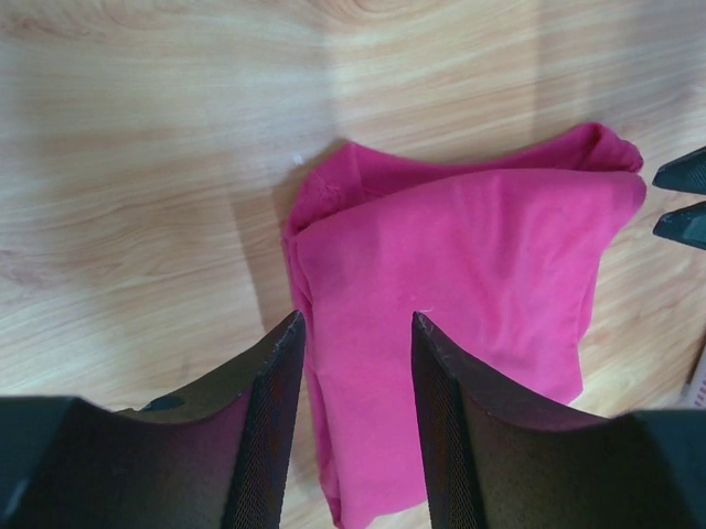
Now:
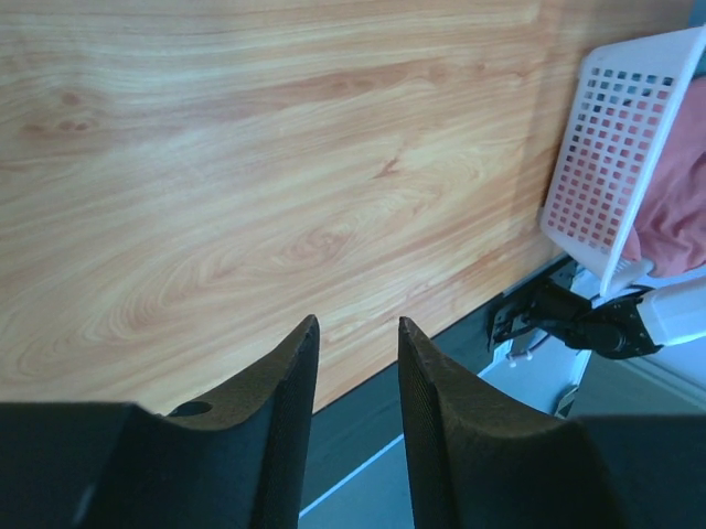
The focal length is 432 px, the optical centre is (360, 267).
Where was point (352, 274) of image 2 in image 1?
hidden
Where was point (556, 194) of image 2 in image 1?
[704, 380]
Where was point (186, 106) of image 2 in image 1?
hidden
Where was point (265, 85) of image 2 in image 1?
hidden
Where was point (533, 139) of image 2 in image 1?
[680, 341]
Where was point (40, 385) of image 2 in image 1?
out of view
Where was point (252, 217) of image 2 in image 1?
hidden
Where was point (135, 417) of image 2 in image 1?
on the gripper
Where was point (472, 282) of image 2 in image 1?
hidden
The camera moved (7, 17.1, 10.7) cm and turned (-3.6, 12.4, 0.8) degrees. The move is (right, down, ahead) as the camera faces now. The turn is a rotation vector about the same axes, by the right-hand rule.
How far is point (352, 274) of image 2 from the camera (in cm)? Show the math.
In image 1: hidden, so can't triangulate
Depth ≈ 33.5 cm
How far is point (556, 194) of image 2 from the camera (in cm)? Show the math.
In image 1: (704, 380)
Lens distortion: small
With the camera's turn undone = (704, 380) rotated by (3.6, -12.4, -0.8) degrees = (570, 335)
Parallax in y = 335 − 194 = 141 px
Pixels from centre = 335 − 267 = 68 px
Depth = (focal length × move down − pixels from centre × move ahead) / parallax = (432 × 17.1 − 68 × 10.7) / 141 = (7387.2 − 727.6) / 141 = 6659.6 / 141 = 47.2 cm
